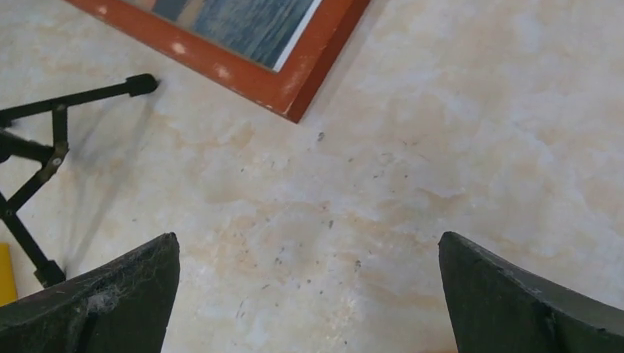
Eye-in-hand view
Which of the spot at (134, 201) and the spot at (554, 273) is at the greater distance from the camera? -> The spot at (134, 201).
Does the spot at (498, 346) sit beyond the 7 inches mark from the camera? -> No.
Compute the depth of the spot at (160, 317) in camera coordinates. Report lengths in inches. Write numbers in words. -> Five inches.
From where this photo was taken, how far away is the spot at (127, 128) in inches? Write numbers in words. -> Thirteen inches.
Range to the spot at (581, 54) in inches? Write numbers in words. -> Nine inches.
